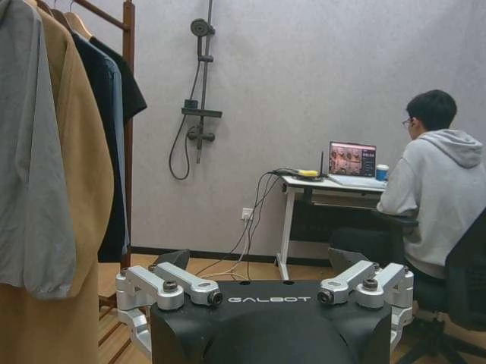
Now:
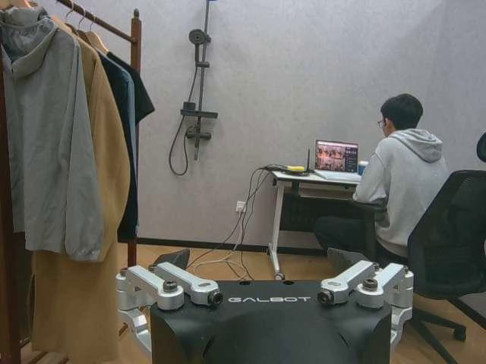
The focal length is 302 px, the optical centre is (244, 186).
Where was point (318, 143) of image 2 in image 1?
[332, 145]
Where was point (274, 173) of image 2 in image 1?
[284, 178]
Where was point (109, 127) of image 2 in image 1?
[85, 127]
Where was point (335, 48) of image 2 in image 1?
[351, 41]
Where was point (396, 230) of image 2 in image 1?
[429, 247]
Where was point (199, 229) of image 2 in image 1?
[201, 237]
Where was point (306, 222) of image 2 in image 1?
[318, 231]
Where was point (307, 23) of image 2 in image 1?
[320, 13]
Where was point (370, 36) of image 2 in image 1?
[389, 27]
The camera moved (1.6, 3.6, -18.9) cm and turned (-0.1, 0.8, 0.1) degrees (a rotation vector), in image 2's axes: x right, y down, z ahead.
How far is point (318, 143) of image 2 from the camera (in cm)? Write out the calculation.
Match in image 1: (332, 145)
Lens distortion: small
Corrected for the turn = (332, 145) rotated by (0.1, -0.8, -0.1) degrees = (327, 144)
Shift in x = 327 − 318 = 9 px, too small to triangulate
Estimated depth ≈ 217.8 cm
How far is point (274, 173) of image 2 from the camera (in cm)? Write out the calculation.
Match in image 1: (284, 178)
Lens distortion: small
Corrected for the turn = (284, 178) rotated by (0.1, -0.8, -0.1) degrees = (280, 177)
Shift in x = 280 − 274 = 6 px, too small to triangulate
Estimated depth ≈ 202.1 cm
